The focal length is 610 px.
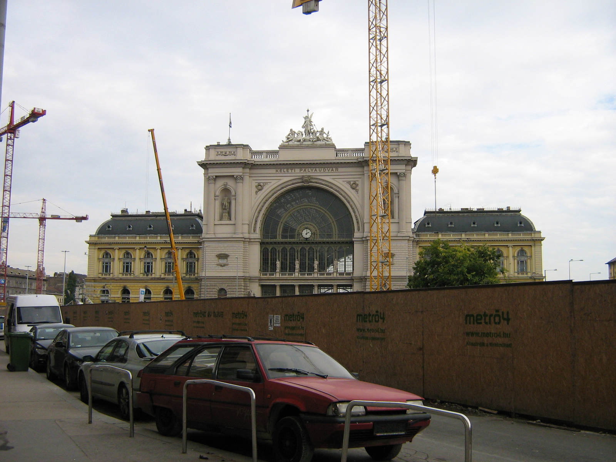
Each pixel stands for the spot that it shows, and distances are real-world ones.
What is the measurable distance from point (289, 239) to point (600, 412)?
214ft

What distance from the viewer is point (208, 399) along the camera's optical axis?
357 inches

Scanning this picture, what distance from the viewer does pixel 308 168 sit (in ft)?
244

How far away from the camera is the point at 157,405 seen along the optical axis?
10188mm

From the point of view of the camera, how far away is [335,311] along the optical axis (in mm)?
17984

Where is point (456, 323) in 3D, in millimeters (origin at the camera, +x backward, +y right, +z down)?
(-14008, 3434, 2151)

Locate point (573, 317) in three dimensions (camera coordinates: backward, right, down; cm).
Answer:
(-1155, 507, 166)

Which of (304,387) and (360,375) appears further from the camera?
(360,375)

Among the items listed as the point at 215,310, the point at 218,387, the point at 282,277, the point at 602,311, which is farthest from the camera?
the point at 282,277

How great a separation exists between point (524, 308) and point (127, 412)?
27.3ft

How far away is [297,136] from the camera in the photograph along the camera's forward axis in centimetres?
7744

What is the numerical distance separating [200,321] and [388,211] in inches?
1794

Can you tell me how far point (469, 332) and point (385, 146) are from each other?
6068 centimetres

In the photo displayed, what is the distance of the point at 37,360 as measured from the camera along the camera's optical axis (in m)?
22.2

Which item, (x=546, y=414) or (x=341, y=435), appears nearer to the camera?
(x=341, y=435)

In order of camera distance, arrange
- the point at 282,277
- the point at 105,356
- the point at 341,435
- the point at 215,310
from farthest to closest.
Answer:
the point at 282,277
the point at 215,310
the point at 105,356
the point at 341,435

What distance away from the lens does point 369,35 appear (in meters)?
70.2

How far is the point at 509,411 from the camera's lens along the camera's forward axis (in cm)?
1245

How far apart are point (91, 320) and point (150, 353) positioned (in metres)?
32.4

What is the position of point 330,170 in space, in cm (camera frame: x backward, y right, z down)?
(-7406, 280, -742)

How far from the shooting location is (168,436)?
10.0 metres

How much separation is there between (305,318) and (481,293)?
7.17 m

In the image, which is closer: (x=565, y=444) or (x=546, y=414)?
(x=565, y=444)
